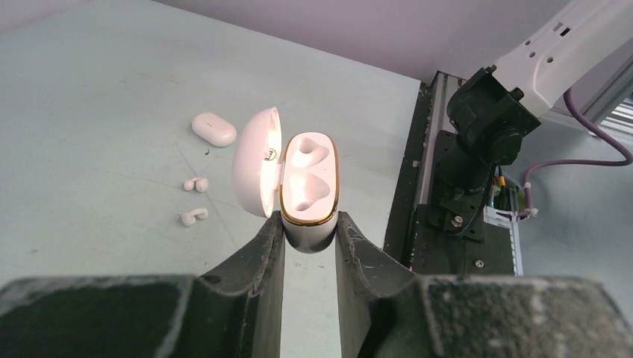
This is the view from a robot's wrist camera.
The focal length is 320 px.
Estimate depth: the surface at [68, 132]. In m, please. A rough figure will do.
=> Somewhere near 0.41 m.
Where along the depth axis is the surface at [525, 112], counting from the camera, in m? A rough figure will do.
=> I'd estimate 0.32 m.
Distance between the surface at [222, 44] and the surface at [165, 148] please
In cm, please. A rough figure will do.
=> Close to 30 cm.
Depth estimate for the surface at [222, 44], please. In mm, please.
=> Estimated at 622 mm.
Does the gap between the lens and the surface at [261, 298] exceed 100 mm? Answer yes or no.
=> no
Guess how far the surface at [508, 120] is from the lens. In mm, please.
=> The camera is 329 mm from the surface at [508, 120].
